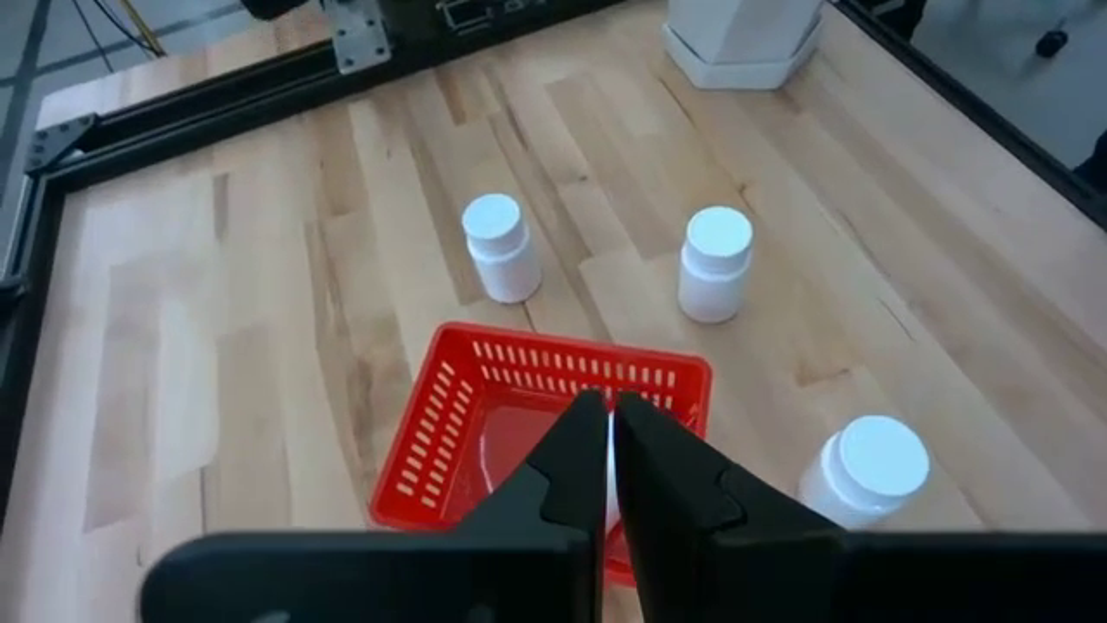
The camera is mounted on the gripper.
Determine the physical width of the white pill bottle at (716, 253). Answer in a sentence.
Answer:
It measures about 1.5 inches.
